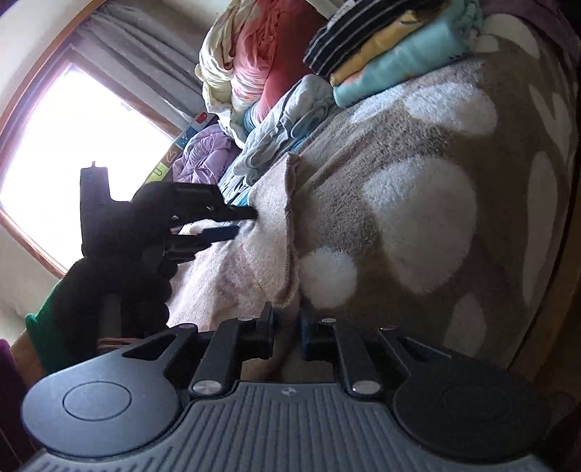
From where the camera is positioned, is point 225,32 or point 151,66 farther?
point 151,66

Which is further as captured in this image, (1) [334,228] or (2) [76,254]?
(2) [76,254]

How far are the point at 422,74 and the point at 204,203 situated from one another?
10.06 inches

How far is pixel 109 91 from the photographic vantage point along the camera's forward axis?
5.007 feet

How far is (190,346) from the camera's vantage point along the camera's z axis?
0.258 ft

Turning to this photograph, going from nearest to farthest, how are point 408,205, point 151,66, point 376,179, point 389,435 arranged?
point 389,435 < point 408,205 < point 376,179 < point 151,66

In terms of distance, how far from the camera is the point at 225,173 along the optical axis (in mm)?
1385

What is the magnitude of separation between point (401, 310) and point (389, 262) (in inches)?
1.10

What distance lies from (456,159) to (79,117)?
96.91 inches

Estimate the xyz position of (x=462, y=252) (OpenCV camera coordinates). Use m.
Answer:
(0.081, 0.003, 0.107)

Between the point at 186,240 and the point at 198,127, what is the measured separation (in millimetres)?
1799

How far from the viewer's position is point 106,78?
4.781ft

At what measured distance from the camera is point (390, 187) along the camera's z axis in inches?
6.24

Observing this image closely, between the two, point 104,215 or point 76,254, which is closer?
point 104,215

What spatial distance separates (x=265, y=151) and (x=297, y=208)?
274 millimetres

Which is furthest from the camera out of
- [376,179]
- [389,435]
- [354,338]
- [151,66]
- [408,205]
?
[151,66]

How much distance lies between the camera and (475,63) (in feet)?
0.50

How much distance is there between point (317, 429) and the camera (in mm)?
43

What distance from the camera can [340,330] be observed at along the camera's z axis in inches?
3.50

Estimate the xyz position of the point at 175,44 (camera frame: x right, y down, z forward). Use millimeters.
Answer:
(-840, -1516, 1491)

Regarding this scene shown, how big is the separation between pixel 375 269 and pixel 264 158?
377mm

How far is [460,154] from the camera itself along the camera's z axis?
0.421 ft

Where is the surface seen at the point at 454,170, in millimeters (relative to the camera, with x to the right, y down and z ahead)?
(94, -43, 128)
